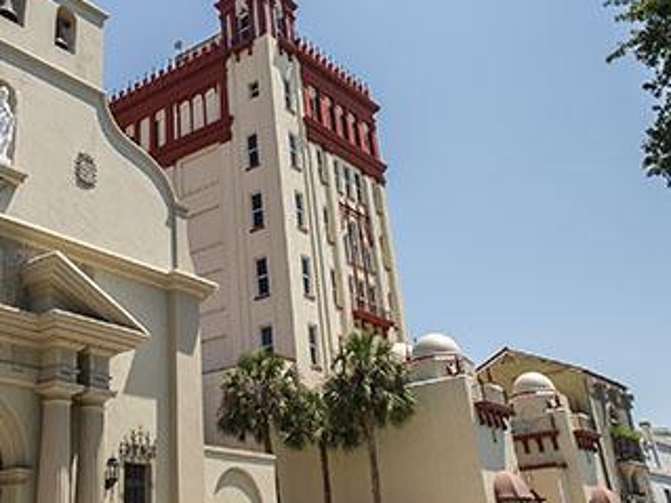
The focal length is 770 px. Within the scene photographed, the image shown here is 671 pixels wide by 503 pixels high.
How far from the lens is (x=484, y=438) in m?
31.6

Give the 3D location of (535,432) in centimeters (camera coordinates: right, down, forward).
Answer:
(863, 814, 3844)

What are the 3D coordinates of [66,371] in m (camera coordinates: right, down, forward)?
(-5.14, 2.31, 14.13)

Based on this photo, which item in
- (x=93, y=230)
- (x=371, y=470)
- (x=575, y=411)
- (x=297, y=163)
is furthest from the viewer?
(x=575, y=411)

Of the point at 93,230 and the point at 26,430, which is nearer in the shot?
the point at 26,430

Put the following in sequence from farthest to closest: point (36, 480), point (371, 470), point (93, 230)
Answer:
point (371, 470) > point (93, 230) > point (36, 480)

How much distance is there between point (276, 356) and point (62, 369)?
1712 centimetres

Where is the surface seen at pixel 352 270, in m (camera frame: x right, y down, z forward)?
(0.57, 0.89, 39.09)

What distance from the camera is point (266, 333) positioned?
113 ft

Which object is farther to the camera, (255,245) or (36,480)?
(255,245)

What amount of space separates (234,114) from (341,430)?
16.3 m

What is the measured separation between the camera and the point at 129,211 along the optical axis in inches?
705

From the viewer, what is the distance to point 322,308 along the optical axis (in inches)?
1408

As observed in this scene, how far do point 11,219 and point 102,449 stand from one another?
16.0ft

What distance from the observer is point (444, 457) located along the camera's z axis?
31.2 metres

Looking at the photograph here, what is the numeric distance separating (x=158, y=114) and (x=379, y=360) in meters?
19.5

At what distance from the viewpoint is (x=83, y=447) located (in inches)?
565

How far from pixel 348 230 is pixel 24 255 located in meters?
25.9

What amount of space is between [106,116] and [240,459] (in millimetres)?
9159

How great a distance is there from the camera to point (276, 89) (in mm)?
37478

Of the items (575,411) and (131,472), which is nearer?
(131,472)

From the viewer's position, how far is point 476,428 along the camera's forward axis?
31.0m

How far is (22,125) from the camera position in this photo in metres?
15.6
